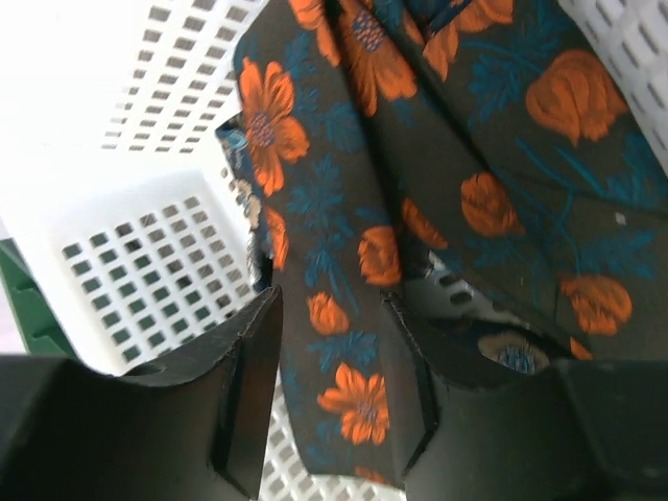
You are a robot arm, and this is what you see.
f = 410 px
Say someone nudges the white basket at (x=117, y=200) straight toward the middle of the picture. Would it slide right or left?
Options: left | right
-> right
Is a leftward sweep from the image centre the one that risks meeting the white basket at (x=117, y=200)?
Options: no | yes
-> yes
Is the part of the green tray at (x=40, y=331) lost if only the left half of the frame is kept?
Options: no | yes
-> no
